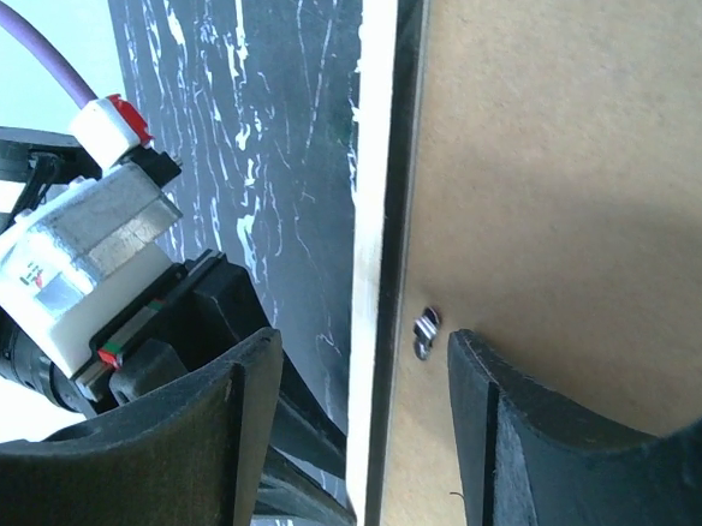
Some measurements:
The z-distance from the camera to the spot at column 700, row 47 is 3.4 inches.
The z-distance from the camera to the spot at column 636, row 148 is 3.8 inches.
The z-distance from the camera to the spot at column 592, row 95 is 4.0 inches.
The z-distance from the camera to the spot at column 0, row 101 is 18.6 inches.
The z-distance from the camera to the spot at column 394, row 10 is 5.2 inches.
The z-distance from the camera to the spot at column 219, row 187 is 13.2 inches.
